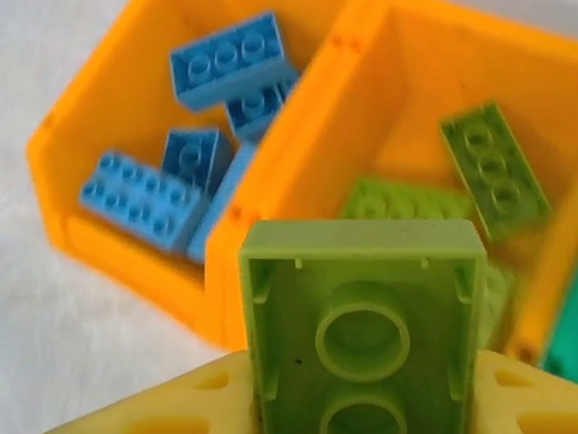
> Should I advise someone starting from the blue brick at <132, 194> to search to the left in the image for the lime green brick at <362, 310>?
No.
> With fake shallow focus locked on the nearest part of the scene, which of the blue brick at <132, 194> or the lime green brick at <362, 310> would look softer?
The blue brick.
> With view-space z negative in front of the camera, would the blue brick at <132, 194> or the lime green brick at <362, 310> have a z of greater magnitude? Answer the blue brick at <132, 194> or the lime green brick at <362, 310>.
The blue brick.
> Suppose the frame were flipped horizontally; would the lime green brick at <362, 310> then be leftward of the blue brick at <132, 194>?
Yes.
